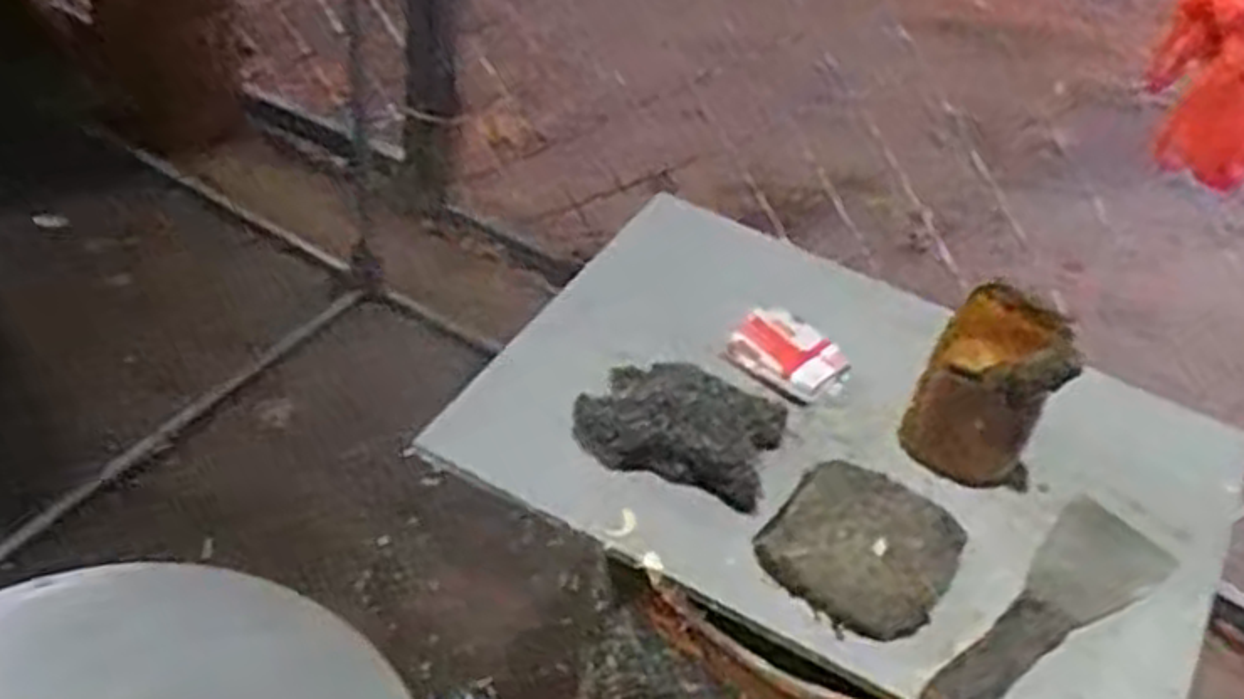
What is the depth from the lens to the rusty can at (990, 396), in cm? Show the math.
Edges: (1036, 298), (943, 477)
Actual size across the line of sight: about 13.1 cm
Size in the image = sqrt((1036 - 943)^2 + (477 - 298)^2) = 202 px
Focal length: about 1190 px
Depth = focal length * actual size / size in the image = 1190 * 13.1 / 202 = 77.2 cm
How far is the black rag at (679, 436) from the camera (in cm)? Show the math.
Edges: (579, 394), (761, 454)
Actual size across the line of sight: about 12.5 cm
Size in the image = sqrt((761 - 579)^2 + (454 - 394)^2) = 192 px
Depth = focal length * actual size / size in the image = 1190 * 12.5 / 192 = 77.5 cm
